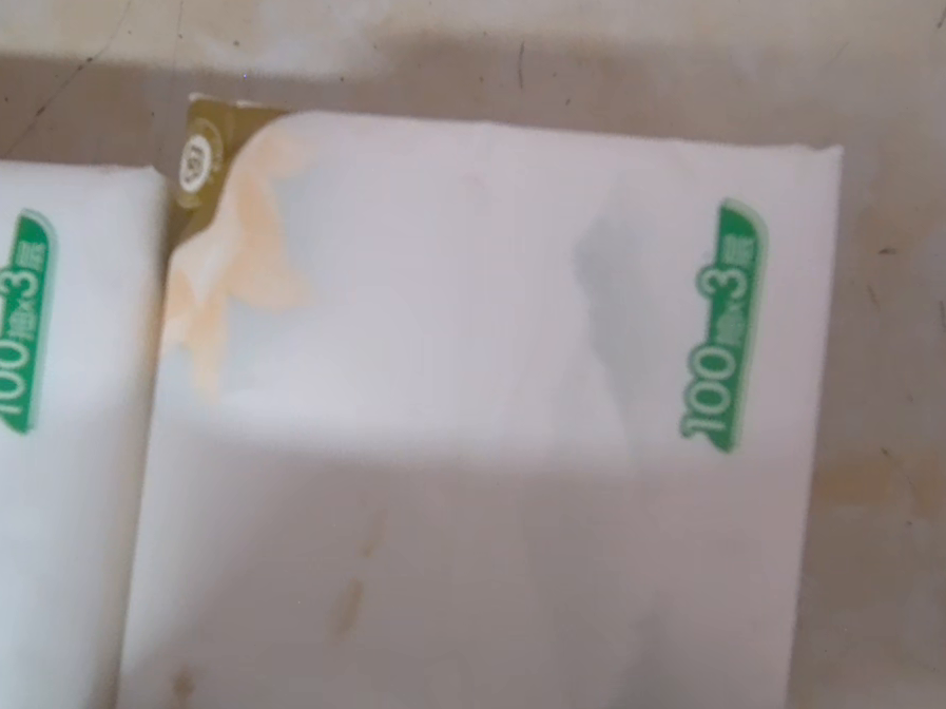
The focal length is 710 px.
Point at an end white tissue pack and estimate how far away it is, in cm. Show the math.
Pixel: (490, 359)
Opposite edges: (136, 550), (792, 628)
Apparent span = sqrt((792 - 136)^2 + (628 - 550)^2) = 661 px
Real span ≈ 8.4 cm
Distance = focal length * real span / apparent span = 710 * 8.4 / 661 = 9.0 cm
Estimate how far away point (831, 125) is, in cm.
14.1
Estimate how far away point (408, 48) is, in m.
0.149
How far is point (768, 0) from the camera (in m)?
0.143
